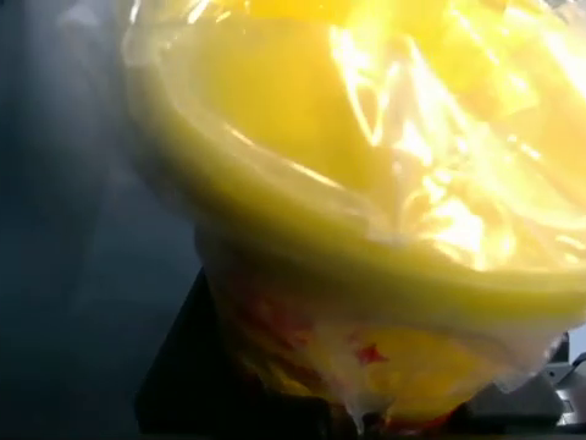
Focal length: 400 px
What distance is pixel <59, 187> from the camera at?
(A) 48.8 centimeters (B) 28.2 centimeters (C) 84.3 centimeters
(B)
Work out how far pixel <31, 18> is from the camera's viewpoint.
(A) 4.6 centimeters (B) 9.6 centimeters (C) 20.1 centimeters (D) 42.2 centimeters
(D)
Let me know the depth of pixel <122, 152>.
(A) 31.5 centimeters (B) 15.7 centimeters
(A)
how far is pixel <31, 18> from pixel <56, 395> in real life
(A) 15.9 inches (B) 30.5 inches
(A)
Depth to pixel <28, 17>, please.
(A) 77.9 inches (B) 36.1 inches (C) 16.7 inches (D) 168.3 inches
(C)
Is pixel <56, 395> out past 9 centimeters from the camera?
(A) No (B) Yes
(B)
